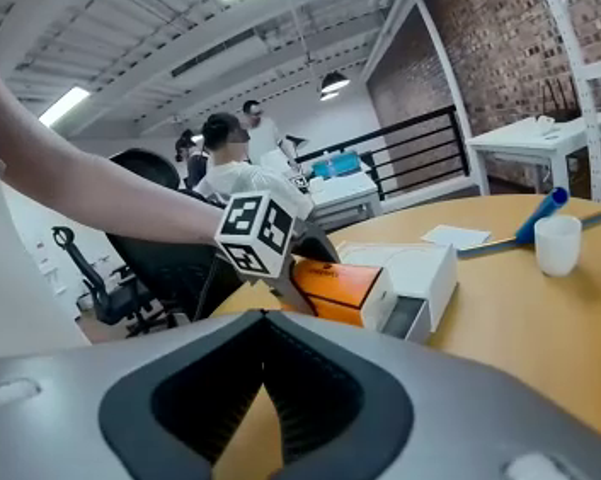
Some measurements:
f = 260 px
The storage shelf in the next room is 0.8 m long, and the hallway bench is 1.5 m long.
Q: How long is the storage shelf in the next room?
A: 0.8 m
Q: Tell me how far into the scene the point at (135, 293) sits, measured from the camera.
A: 163.3 centimetres
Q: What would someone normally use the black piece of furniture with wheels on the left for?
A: Sitting on
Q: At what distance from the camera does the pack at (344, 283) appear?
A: 27.7 centimetres
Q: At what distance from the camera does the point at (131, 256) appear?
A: 86.5 centimetres
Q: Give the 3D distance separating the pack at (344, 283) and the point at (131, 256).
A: 89.9 centimetres
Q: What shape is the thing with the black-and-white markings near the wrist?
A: A cube
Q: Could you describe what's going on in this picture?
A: A close-up view over a gripper shows an arm with a black-and-white patterned cube near the wrist, reaching toward an orange package and a white box on a round wooden-coloured table. Behind it is a bright workspace with office chairs, white desks and a few people. There is a brick wall on the right and a white ceiling with lights overhead.
